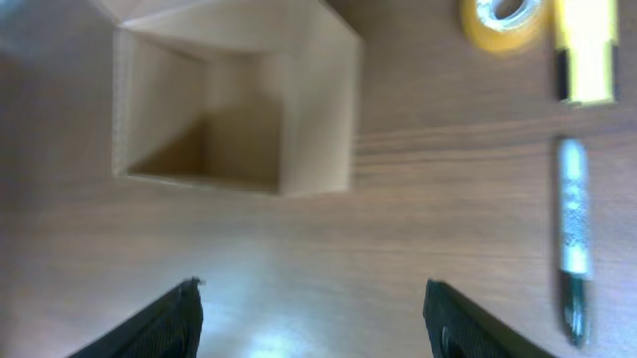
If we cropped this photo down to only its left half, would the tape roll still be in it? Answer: no
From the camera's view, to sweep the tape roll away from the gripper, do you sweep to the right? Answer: yes
